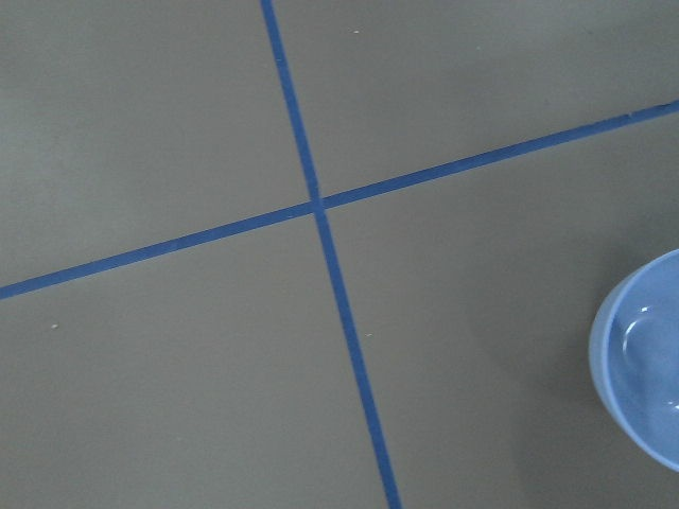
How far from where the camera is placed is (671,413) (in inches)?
14.66

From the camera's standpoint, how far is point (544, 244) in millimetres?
396

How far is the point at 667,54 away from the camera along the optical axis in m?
0.409

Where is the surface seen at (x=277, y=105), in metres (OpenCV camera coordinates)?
(-0.053, -0.128, 0.415)

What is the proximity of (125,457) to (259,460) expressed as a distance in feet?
0.347

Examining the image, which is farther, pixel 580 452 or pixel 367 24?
pixel 367 24

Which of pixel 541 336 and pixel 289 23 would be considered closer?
pixel 541 336

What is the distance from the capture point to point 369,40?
16.51 inches

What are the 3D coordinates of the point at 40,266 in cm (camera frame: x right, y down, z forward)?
(-24.7, 0.8, 40.6)

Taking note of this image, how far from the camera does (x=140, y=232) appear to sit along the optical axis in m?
0.407

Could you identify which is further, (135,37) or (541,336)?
(135,37)

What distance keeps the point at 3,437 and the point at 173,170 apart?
254mm

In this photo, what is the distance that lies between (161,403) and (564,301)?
12.96 inches

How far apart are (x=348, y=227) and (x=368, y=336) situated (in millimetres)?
90

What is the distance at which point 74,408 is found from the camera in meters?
0.393

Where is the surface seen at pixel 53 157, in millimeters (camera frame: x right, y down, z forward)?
(-242, -85, 416)

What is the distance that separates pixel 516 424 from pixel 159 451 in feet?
0.915

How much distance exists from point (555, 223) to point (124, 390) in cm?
37.0

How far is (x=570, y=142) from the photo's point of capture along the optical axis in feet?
1.324

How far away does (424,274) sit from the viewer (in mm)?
396

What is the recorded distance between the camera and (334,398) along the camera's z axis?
38.8cm
